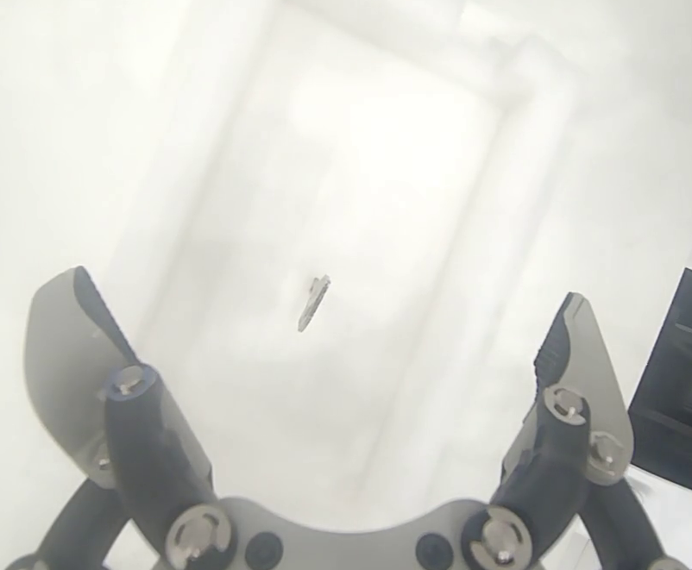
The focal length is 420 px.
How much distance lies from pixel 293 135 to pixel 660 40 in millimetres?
233

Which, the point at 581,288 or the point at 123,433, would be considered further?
the point at 581,288

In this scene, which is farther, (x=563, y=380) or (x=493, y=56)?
(x=493, y=56)

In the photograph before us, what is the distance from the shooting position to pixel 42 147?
191 millimetres

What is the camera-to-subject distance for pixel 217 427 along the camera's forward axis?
20.9 centimetres

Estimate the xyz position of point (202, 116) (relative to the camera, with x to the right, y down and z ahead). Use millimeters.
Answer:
(-59, -69, 168)

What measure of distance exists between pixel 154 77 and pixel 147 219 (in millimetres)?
75

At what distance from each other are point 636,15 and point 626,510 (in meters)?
0.282

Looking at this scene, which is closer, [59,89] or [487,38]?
[59,89]

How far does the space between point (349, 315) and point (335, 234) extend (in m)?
0.042

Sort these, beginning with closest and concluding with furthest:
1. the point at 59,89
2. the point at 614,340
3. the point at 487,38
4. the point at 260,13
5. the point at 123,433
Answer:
the point at 123,433 < the point at 260,13 < the point at 59,89 < the point at 487,38 < the point at 614,340

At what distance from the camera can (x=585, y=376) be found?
3.84 inches

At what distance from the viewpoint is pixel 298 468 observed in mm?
217

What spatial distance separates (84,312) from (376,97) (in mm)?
169

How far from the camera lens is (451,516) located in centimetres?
6.5

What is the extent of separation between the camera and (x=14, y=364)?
0.644 ft

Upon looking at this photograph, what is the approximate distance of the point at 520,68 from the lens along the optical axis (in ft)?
0.596

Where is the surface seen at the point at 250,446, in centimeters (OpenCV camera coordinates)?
(-4.8, 8.2, 21.3)

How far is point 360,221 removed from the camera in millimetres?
211

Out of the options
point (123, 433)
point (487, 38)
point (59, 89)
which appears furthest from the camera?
point (487, 38)

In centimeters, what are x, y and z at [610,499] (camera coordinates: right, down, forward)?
(5.4, 4.4, 8.2)

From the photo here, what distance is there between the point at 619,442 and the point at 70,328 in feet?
0.409

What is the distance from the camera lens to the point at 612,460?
85 millimetres
